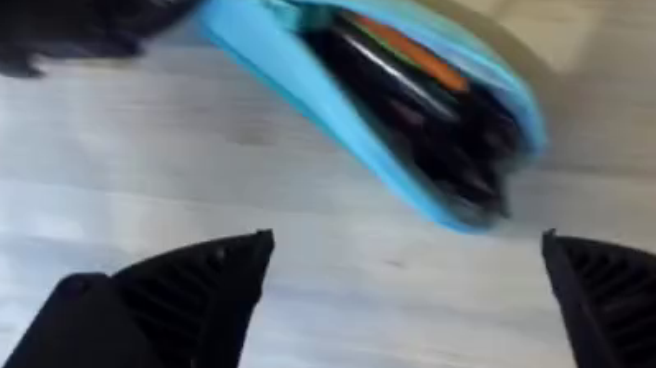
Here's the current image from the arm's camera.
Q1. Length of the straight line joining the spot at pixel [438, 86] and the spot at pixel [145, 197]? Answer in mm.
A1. Approximately 253 millimetres.

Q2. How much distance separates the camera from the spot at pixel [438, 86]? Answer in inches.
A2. Close to 13 inches.

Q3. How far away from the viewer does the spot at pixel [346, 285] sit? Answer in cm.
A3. Its depth is about 44 centimetres.

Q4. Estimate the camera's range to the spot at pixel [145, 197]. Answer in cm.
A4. I'd estimate 48 centimetres.

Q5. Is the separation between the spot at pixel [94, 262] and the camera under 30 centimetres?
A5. Nope.

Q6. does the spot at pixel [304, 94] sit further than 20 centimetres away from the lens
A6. Yep.

